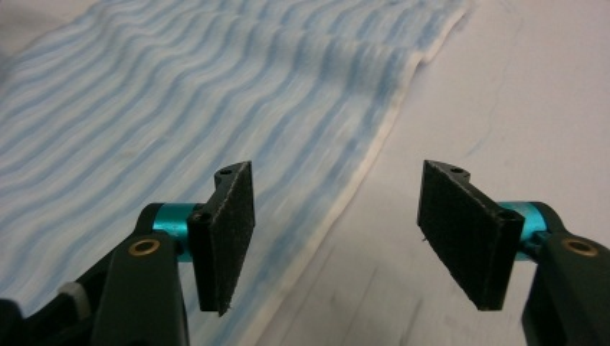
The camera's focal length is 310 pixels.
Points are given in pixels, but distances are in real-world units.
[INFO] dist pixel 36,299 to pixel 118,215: 4.3 centimeters
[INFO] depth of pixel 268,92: 18.9 centimeters
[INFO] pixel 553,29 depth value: 20.9 centimeters
